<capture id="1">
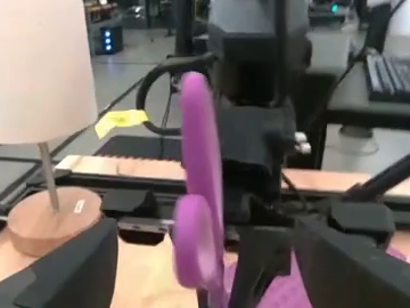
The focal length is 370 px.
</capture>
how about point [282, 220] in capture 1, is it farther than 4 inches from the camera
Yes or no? yes
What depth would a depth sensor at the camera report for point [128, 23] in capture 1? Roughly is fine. 220 inches
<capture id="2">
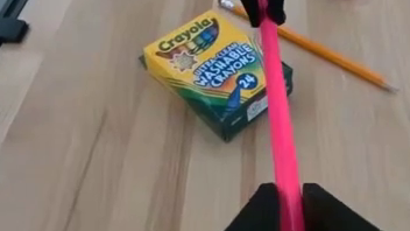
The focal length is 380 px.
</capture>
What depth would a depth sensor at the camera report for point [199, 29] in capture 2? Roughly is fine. 12 inches
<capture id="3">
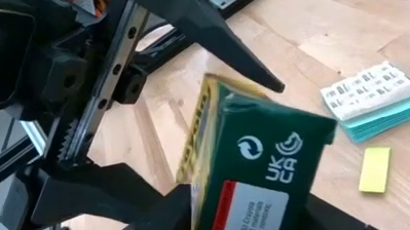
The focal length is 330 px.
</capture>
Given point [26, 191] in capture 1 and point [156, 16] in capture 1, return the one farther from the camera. point [156, 16] in capture 1
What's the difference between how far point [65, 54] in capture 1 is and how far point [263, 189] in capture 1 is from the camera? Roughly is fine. 7 inches
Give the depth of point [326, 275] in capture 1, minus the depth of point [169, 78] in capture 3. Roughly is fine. -20 inches
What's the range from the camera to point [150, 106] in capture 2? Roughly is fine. 12 inches
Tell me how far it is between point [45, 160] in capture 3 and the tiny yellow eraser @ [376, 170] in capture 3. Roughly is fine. 10 inches
